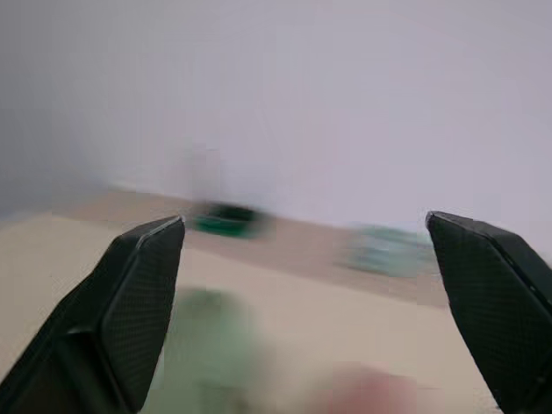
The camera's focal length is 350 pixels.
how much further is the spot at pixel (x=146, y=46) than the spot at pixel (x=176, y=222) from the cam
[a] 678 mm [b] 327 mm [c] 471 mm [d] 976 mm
[a]
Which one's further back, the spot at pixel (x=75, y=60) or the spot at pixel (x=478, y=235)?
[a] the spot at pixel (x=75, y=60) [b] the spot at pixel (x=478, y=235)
[a]
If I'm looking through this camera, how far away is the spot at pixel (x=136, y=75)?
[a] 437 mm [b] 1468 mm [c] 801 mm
[c]
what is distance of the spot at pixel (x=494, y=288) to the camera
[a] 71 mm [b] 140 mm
[a]
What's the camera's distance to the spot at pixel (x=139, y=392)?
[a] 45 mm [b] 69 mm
[b]
